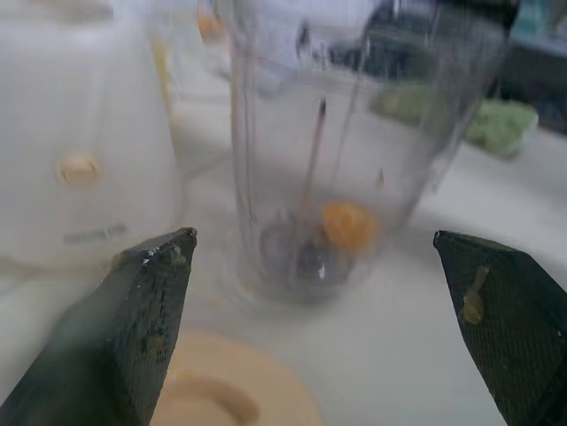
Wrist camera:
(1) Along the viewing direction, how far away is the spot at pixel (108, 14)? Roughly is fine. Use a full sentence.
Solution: Along the camera's viewing axis, the spot at pixel (108, 14) is 22 cm out.
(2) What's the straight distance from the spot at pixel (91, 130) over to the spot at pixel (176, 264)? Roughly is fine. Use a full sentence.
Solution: Measured point to point, the spot at pixel (91, 130) and the spot at pixel (176, 264) are 14 cm apart.
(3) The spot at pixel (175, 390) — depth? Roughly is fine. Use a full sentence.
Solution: As far as I can tell, the spot at pixel (175, 390) is 17 cm from the camera.
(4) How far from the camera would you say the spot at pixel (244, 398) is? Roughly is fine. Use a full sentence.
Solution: In this image, the depth of the spot at pixel (244, 398) is roughly 17 cm.
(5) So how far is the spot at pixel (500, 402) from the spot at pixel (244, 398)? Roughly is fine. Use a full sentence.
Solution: Taking depth into account, the spot at pixel (500, 402) and the spot at pixel (244, 398) are 13 cm apart.
